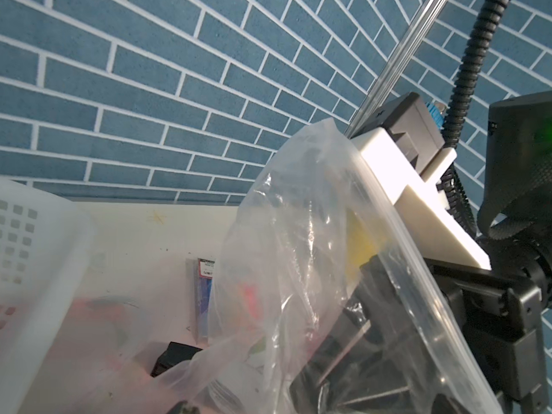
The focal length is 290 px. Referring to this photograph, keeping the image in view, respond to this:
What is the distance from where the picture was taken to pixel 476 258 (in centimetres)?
12.1

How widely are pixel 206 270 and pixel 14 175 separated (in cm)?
26.5

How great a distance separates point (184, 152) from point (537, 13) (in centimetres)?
71.3

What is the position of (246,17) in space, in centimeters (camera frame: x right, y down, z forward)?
(-3.9, -25.9, 46.7)

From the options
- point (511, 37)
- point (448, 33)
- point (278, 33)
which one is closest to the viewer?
point (278, 33)

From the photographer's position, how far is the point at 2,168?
0.417 meters

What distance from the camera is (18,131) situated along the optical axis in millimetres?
405

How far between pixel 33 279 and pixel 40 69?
0.222 metres

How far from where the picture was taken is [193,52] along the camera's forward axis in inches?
18.02

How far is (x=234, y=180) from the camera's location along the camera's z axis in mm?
668

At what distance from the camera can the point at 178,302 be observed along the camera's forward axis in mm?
399

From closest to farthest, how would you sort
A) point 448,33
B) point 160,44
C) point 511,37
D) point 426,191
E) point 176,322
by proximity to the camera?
point 426,191
point 176,322
point 160,44
point 511,37
point 448,33

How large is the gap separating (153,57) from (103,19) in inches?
2.47

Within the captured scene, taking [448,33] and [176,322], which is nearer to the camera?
[176,322]

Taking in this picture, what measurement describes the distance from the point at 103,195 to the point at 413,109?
1.710 ft

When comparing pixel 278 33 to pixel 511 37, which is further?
pixel 511 37

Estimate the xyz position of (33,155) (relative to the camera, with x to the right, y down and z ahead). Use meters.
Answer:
(-0.308, -0.060, 0.429)

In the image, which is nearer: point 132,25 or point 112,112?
point 132,25

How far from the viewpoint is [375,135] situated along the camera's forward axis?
0.108 m

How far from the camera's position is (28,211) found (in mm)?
299

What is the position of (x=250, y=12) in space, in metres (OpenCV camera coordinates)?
(-0.033, -0.265, 0.466)

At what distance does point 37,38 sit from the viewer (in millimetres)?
365

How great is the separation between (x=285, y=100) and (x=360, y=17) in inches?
8.10
